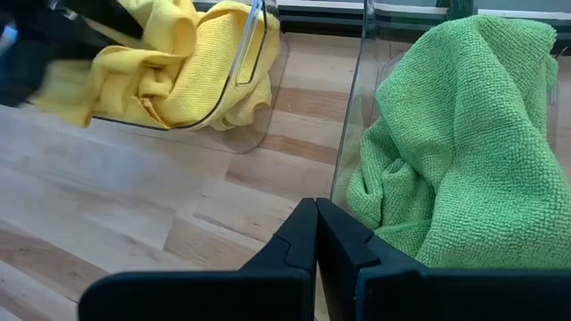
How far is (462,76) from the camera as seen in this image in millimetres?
180

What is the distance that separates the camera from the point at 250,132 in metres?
0.319

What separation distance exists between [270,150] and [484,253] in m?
0.208

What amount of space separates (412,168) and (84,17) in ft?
1.006

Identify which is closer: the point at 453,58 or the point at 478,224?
the point at 478,224

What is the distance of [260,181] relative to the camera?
0.302m

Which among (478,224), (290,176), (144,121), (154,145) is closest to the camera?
(478,224)

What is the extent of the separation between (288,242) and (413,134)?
0.530 ft

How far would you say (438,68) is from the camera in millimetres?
205

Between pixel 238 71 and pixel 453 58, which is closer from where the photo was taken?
pixel 453 58

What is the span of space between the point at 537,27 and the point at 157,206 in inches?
14.64

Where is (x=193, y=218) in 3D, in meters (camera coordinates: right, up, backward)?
(-0.105, -0.061, -0.312)

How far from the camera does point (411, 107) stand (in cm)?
20.7

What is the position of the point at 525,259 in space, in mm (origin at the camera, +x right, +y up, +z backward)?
(119, -49, -145)

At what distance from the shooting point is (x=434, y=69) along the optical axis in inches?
8.17

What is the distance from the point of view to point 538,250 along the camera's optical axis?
0.467 feet

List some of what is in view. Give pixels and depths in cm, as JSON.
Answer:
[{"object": "green towel", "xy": [464, 134], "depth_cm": 18.3}]

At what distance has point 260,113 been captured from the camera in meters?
0.322
